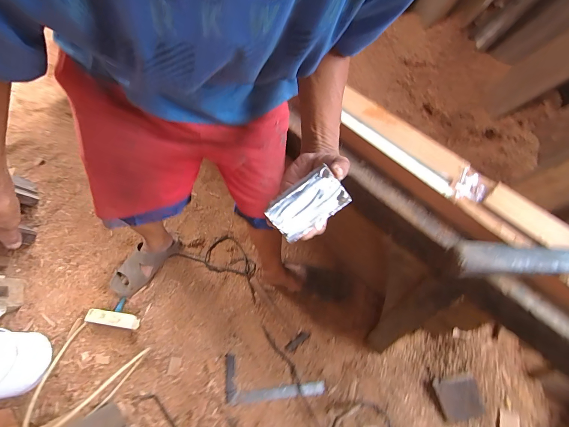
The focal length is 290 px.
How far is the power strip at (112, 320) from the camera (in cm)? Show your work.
Endpoints: (86, 314), (139, 323)
Real size ≈ 17.4 cm
Apparent size = √((139 - 86)² + (323 - 314)²) = 54 px
Distance from the camera = focal length · real size / apparent size = 290 · 17.4 / 54 = 93.4 cm
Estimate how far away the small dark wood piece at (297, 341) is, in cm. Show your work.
Endpoints: (287, 351), (307, 332)
Real size ≈ 9.4 cm
Apparent size = √((307 - 287)² + (351 - 332)²) = 28 px
Distance from the camera = focal length · real size / apparent size = 290 · 9.4 / 28 = 97.4 cm
